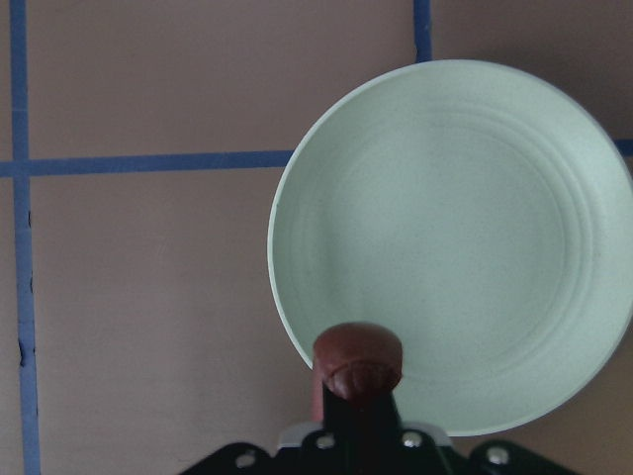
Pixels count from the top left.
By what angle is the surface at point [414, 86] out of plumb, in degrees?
44°
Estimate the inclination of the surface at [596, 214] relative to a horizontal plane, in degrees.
39°
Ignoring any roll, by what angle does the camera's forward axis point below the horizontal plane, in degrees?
88°
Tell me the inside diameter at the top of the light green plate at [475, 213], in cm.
18.6 centimetres
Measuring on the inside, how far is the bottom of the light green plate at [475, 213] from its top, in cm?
2.2 centimetres
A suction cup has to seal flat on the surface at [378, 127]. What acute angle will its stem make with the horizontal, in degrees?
63°
